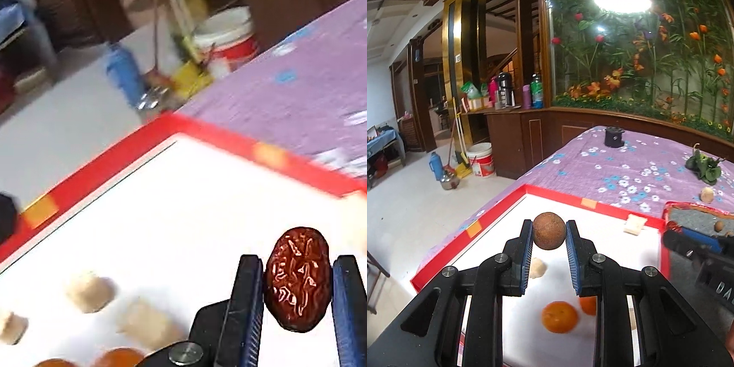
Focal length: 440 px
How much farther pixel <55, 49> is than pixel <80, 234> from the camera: 3.9 m.
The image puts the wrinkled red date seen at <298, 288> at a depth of 0.1 m.
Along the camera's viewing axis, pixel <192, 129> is 0.3 m out.
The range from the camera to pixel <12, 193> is 2.3 m.
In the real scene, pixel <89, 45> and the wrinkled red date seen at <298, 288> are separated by 4.2 m, point to point.
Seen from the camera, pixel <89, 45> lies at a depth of 4.0 m.
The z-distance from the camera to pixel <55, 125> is 2.8 m.
